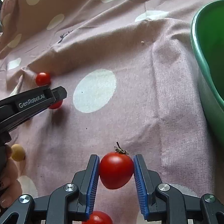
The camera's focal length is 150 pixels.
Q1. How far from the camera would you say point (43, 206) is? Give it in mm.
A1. ~64 mm.

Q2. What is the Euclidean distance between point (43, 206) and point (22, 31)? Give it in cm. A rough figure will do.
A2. ~62 cm.

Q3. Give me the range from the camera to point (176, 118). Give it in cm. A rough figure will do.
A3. ~13 cm.

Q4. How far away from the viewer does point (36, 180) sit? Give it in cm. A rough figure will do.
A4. ~18 cm.

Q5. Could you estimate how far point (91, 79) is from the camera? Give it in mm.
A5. ~223 mm.

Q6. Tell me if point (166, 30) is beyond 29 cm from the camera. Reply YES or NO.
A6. NO.

